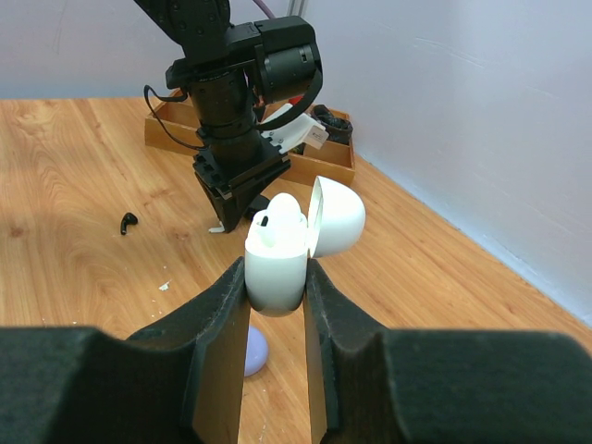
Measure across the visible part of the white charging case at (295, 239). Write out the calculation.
True size ≈ 4.7 cm
Edge pixels: (248, 293), (343, 185)
Size in pixels = √((343 - 248)² + (293 - 185)²) = 144 px
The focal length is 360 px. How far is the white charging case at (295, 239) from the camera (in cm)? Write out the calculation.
Distance = focal length · true size / size in pixels = 360 · 4.7 / 144 = 11.8 cm
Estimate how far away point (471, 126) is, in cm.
59.6
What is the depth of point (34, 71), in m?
0.616
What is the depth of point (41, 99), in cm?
62.0
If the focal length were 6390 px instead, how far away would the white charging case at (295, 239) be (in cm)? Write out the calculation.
Distance = focal length · true size / size in pixels = 6390 · 4.7 / 144 = 208.6 cm
